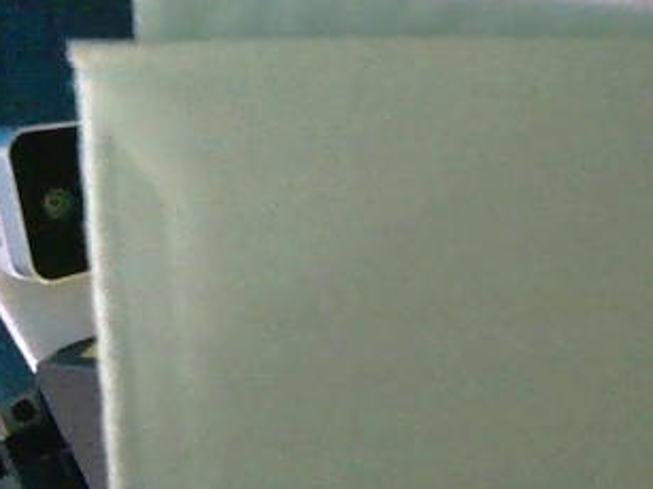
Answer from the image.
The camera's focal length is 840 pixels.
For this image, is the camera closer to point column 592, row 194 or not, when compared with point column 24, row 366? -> yes
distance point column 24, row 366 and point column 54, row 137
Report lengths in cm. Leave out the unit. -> 52
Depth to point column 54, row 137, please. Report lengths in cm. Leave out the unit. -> 23
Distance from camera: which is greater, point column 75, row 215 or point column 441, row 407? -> point column 75, row 215
